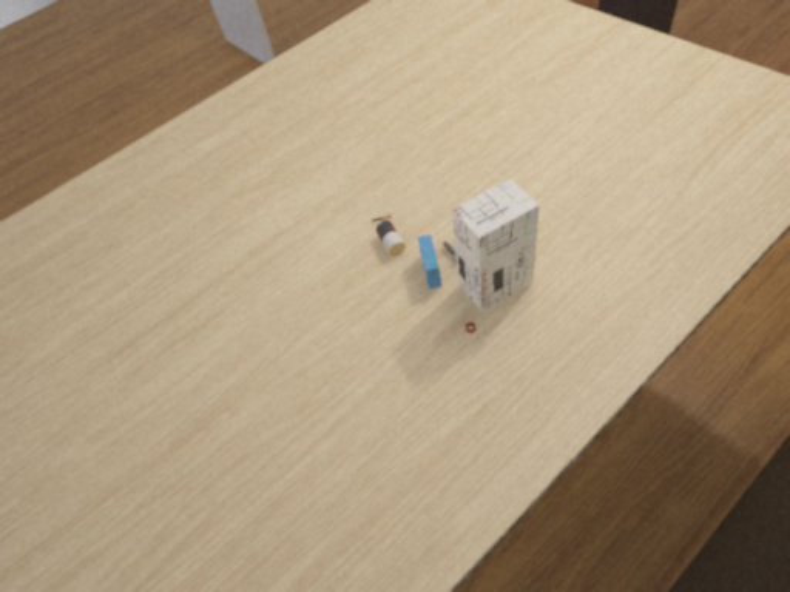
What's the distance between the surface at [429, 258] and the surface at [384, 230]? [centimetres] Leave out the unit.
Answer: 12
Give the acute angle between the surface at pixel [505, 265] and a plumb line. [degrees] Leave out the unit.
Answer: 0
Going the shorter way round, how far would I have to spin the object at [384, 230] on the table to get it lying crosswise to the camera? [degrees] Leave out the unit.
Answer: 66
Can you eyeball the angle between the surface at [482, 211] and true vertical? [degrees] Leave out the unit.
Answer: 90
